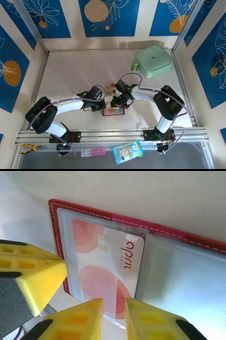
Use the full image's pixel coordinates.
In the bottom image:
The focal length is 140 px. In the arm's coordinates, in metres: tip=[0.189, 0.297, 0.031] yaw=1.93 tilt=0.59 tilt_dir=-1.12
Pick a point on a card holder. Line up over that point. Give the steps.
Card holder: at (56, 217)
Spot straight below the gripper: (123, 294)
Offset right in the image ≈ -0.064 m
Offset up in the image ≈ 0.048 m
Image right, in the arm's axes = (cos(yaw), sin(yaw)) = (cos(1.93), sin(1.93)) = (-0.352, 0.936)
Image up, in the arm's axes = (-sin(yaw), cos(yaw)) = (-0.936, -0.352)
Move = offset right × image right + offset up × image up = -0.064 × (-0.352, 0.936) + 0.048 × (-0.936, -0.352) = (-0.022, -0.077) m
Target = tip + move = (0.189, 0.297) + (-0.022, -0.077) = (0.167, 0.220) m
Length of the move = √((-0.022)² + (-0.077)²) = 0.080 m
Already lined up (within 0.02 m)? 0.080 ≥ 0.02, so no
